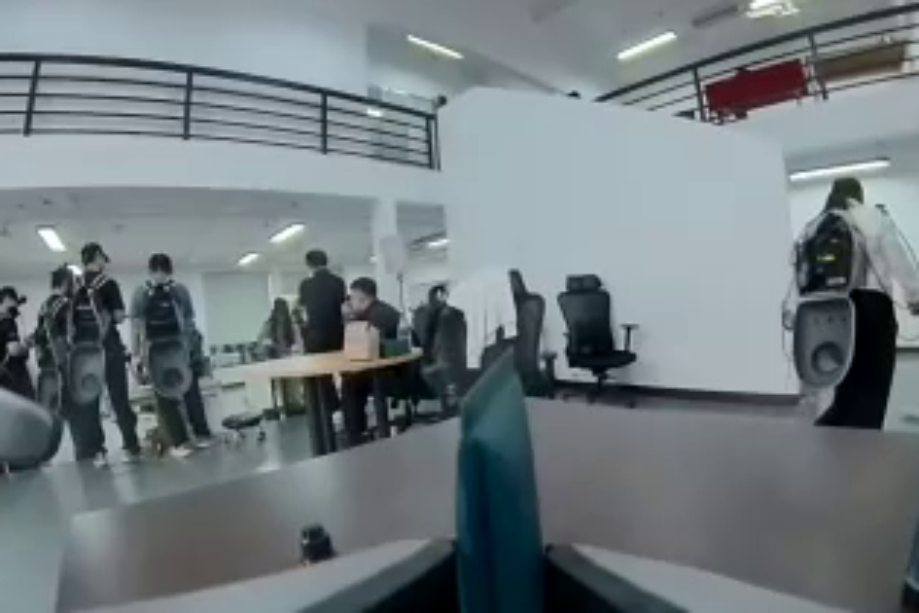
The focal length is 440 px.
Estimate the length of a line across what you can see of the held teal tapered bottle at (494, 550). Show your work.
Physical size ≈ 2.1 cm
Edges: (457, 552), (545, 548)
Size in the image = √((545 - 457)² + (552 - 548)²) = 88 px
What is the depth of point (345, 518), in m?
0.417
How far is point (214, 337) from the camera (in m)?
6.600
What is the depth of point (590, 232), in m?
4.004
